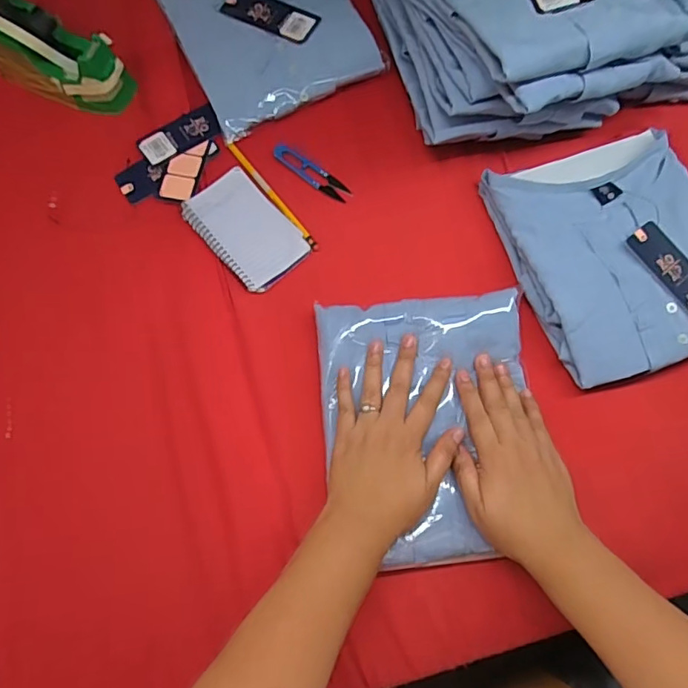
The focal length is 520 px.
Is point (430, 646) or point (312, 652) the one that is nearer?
point (312, 652)

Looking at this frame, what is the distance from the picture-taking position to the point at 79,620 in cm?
48.8

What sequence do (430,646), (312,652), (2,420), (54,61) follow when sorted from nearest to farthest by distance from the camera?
1. (312,652)
2. (430,646)
3. (2,420)
4. (54,61)

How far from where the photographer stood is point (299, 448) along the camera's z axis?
1.712ft

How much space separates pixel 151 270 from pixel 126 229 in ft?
0.199

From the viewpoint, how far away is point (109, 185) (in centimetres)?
60.3

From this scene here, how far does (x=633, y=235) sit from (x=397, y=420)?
0.311 metres

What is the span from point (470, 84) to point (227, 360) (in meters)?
0.372

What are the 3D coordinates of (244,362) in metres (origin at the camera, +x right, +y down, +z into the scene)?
(-0.106, 0.020, 0.550)

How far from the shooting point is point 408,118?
61.2 centimetres

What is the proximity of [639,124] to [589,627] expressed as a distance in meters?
0.561

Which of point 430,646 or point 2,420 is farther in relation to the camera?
point 2,420

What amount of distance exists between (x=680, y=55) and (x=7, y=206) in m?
0.752

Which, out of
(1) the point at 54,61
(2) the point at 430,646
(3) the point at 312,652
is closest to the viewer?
(3) the point at 312,652

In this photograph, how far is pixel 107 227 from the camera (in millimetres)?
591

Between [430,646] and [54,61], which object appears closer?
[430,646]

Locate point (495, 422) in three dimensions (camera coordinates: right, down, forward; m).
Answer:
(0.143, 0.074, 0.489)

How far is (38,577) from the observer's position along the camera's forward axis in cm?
50.0

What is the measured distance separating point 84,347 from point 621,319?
55.5cm

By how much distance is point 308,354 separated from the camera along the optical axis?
542mm

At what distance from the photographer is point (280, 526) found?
1.659 feet

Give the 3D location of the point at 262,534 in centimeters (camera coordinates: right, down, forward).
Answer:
(-7.9, 18.5, 50.2)

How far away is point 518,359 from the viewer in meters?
0.531
